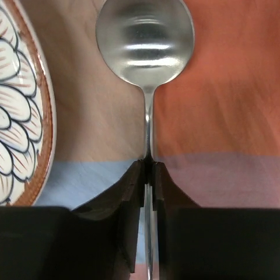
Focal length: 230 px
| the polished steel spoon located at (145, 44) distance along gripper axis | 0.03 m |
